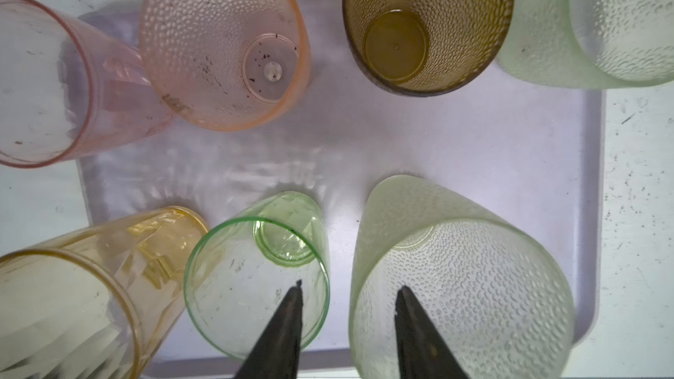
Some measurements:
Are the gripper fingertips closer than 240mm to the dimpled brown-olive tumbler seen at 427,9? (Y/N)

Y.

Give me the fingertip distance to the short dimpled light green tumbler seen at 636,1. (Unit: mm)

211mm.

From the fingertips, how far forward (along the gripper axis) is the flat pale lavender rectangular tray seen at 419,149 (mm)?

115mm.

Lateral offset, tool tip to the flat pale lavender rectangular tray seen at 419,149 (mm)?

57mm to the right.

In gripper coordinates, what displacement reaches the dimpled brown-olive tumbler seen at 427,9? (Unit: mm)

53mm to the right / 88mm up / 122mm forward.

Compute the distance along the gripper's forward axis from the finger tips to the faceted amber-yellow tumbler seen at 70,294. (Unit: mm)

49mm.

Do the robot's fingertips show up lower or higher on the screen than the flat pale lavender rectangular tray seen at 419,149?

Lower.

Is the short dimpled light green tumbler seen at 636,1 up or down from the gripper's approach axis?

Up.

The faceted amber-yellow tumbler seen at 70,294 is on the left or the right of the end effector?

Left.

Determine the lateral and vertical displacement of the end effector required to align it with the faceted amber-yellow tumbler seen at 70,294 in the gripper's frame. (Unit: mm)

171mm to the left / 61mm down.

